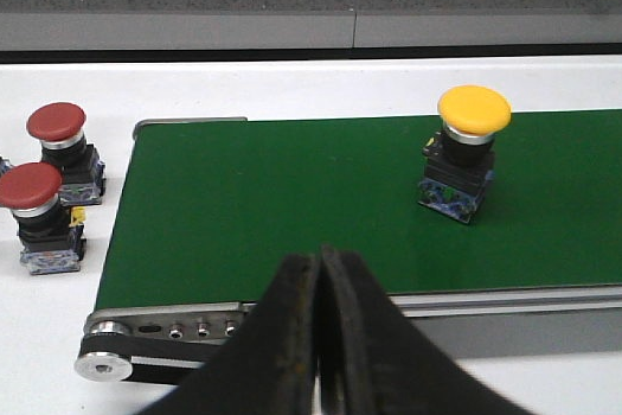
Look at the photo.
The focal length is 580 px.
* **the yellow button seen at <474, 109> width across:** 0.037 meters
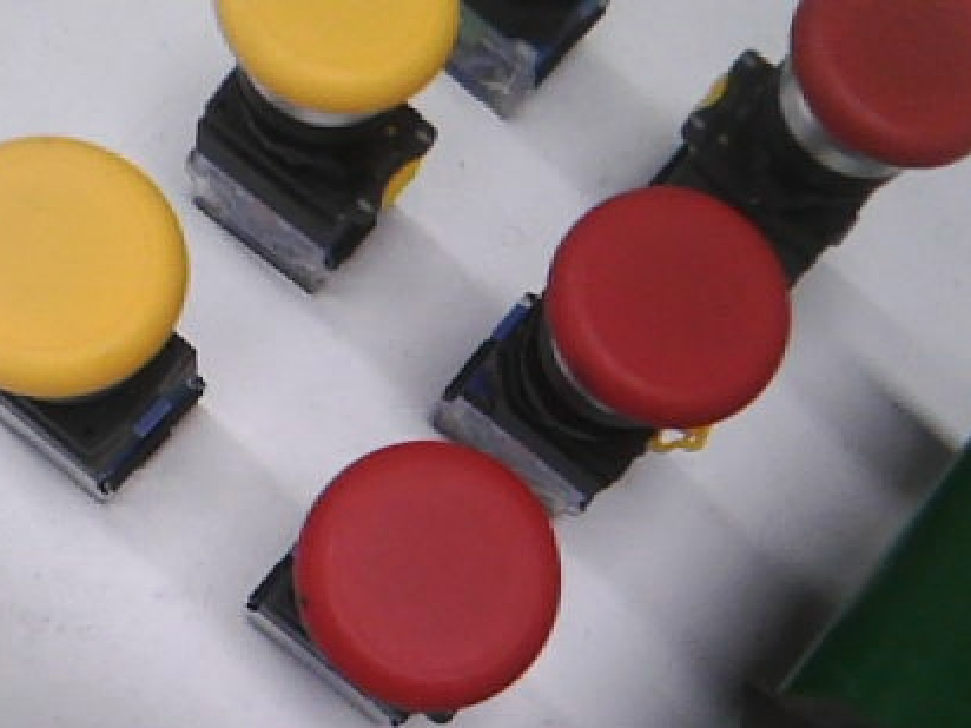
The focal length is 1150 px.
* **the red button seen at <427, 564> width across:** 0.037 meters
